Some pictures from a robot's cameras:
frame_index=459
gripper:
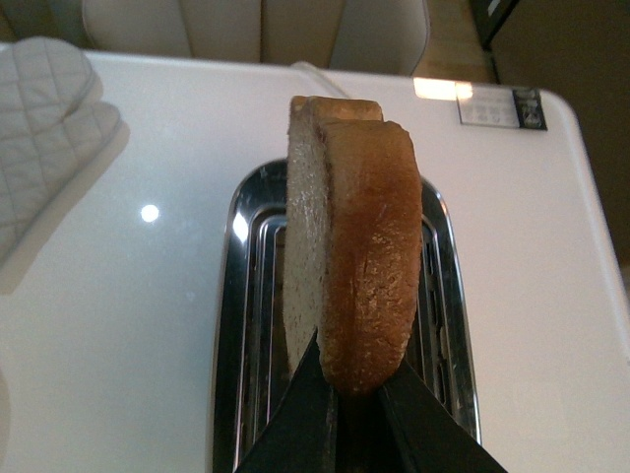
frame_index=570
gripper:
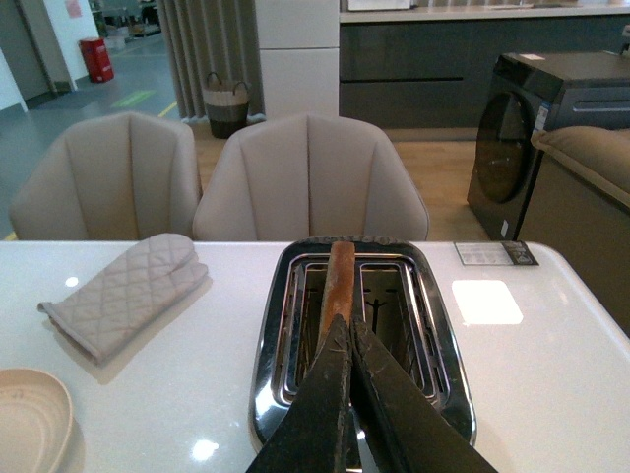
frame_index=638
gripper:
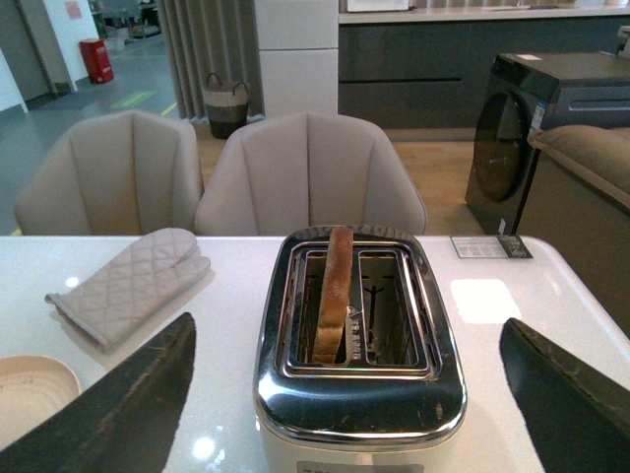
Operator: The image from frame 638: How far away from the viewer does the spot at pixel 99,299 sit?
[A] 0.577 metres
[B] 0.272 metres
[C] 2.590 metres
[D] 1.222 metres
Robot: [A] 0.577 metres
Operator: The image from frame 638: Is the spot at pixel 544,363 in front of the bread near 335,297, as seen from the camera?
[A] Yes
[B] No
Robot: [A] Yes
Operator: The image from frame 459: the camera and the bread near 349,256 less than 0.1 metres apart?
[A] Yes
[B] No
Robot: [A] Yes
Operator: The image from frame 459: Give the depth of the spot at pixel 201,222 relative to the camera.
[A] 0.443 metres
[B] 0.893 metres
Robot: [A] 0.443 metres
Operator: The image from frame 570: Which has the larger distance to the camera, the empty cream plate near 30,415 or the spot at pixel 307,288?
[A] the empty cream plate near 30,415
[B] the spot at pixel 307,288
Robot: [A] the empty cream plate near 30,415
